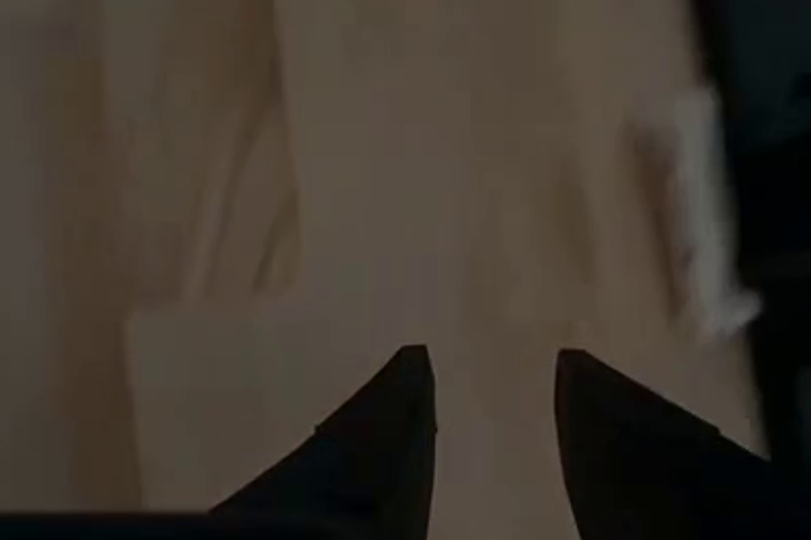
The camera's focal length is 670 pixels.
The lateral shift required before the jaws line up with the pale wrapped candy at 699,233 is 0.07 metres to the right.
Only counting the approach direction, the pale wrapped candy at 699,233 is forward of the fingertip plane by 0.11 metres.
